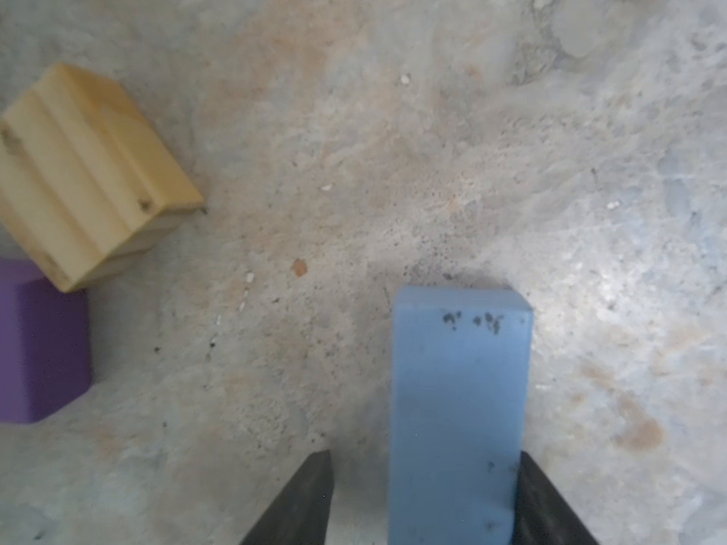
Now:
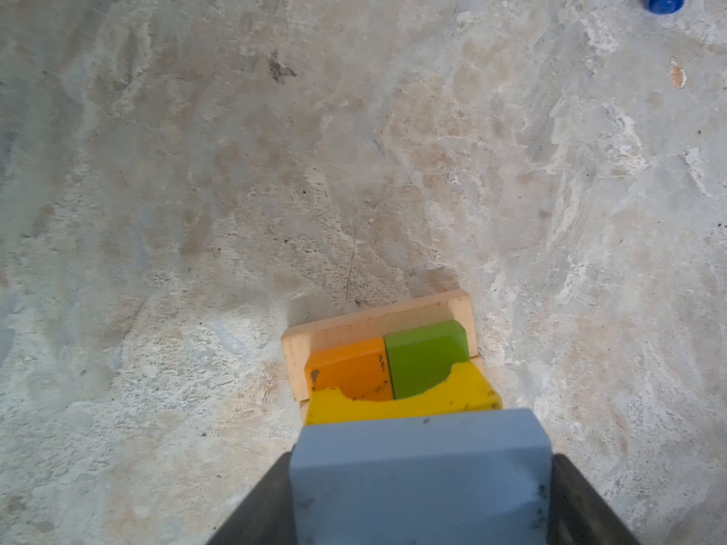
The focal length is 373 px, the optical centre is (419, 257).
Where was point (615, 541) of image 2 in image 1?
on the gripper
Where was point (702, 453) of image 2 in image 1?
out of view
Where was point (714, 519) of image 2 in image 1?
out of view
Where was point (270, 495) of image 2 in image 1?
on the gripper
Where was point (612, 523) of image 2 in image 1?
on the gripper
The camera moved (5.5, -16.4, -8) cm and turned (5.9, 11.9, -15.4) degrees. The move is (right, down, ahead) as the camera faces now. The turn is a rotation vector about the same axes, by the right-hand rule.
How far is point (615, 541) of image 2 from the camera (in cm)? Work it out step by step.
Match in image 1: it moves with the camera, so can't triangulate
Depth by eye ~ 6.3 cm
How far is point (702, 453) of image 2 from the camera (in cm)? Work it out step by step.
Match in image 1: out of view, so can't triangulate
Depth by eye ~ 19.6 cm
